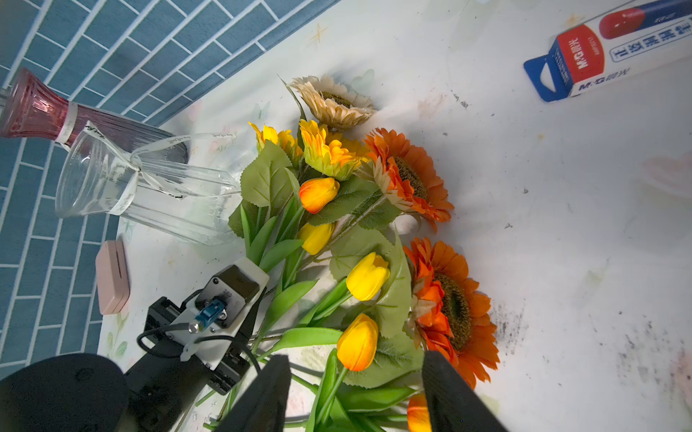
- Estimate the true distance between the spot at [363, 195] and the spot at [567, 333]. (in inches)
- It comes to 7.8 in.
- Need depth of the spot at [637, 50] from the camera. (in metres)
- Looks like 0.182 m.
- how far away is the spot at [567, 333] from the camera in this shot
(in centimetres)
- 18.3 cm from the camera.
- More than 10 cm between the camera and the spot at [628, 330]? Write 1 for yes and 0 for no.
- 1
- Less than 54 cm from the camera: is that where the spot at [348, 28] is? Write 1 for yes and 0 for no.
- 1
